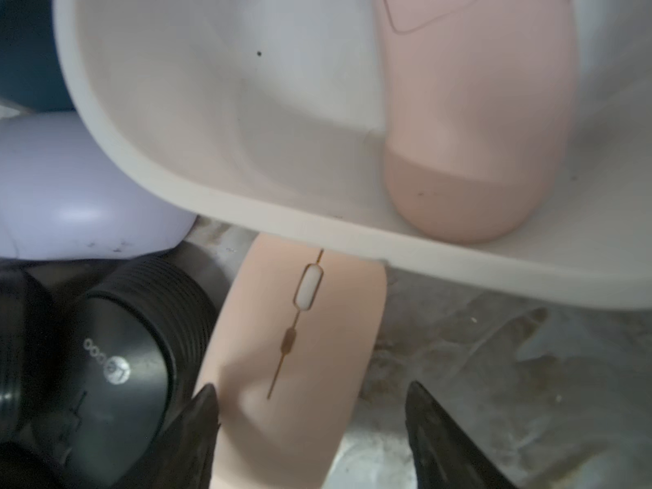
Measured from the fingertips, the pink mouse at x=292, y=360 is 0.016m away.
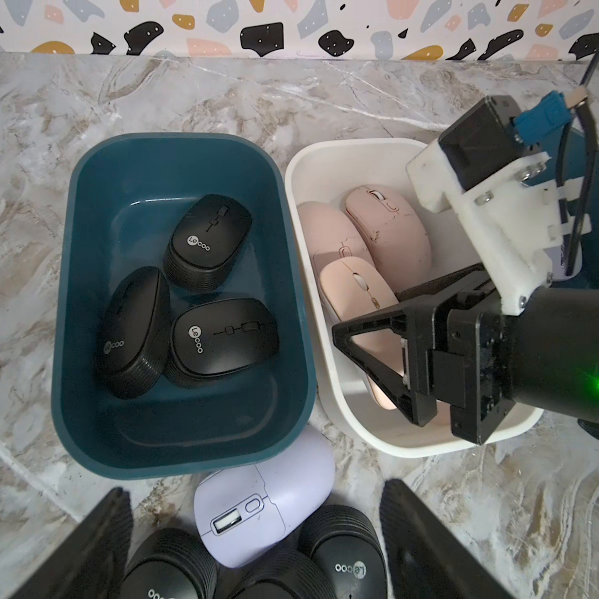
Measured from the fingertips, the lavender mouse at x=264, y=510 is 0.143m away.
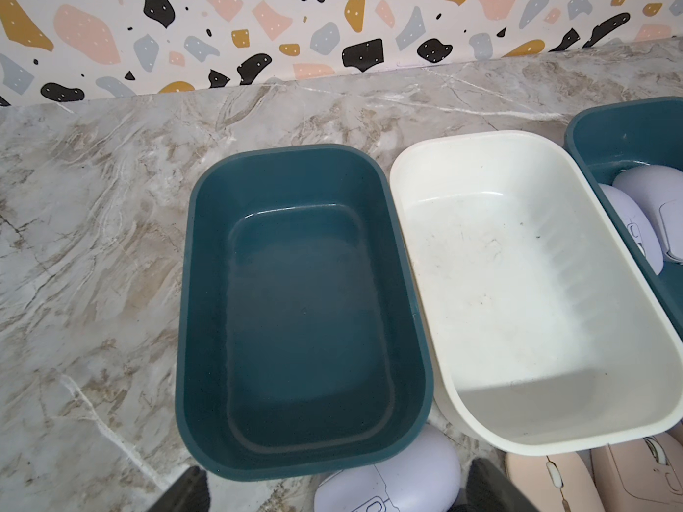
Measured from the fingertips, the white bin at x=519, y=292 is 0.273m away.
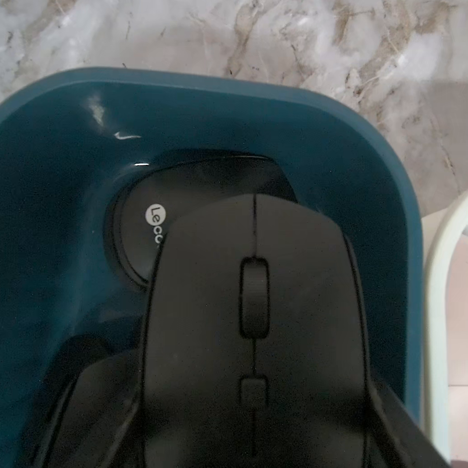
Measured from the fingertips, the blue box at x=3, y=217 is 0.110m away.
